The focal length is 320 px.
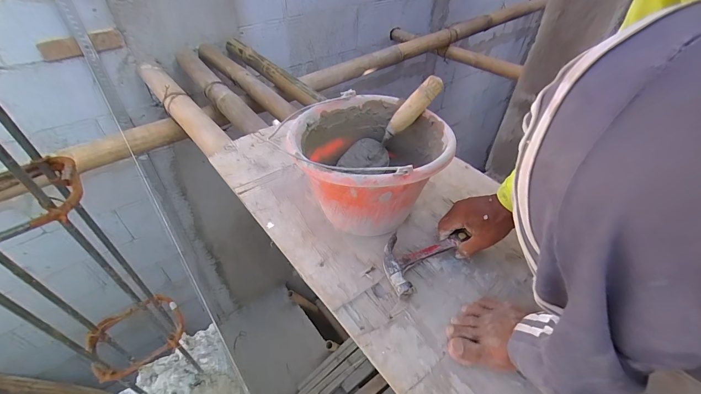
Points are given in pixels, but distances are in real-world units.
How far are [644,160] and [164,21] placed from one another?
1.464 meters

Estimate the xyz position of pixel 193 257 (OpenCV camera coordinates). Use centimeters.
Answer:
(-88.7, 34.1, 180.9)

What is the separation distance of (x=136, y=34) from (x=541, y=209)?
1450mm

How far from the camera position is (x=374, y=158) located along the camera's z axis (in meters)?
0.587

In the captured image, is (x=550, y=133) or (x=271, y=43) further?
(x=271, y=43)

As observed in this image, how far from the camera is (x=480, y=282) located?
0.496 m

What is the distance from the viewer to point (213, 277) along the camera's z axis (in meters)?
2.007

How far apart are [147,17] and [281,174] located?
0.963 m

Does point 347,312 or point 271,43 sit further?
point 271,43

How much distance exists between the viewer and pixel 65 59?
1.074 meters

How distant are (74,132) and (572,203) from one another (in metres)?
1.579

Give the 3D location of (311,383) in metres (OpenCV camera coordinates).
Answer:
(-0.249, 1.175, 2.019)

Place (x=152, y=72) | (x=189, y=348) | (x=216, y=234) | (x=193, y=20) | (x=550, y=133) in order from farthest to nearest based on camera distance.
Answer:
1. (x=216, y=234)
2. (x=193, y=20)
3. (x=152, y=72)
4. (x=189, y=348)
5. (x=550, y=133)

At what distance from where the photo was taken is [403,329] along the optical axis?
0.432 metres

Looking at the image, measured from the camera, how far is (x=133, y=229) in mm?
1549

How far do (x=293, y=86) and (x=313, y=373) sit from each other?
1804 millimetres

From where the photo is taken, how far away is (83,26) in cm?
104.8

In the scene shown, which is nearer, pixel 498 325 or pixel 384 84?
pixel 498 325

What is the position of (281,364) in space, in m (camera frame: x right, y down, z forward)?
(-0.442, 1.078, 2.060)

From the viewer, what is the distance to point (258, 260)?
2.268 m

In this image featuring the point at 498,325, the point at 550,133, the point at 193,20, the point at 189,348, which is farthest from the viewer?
the point at 193,20

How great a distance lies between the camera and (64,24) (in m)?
1.023

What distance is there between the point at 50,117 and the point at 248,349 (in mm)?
1688
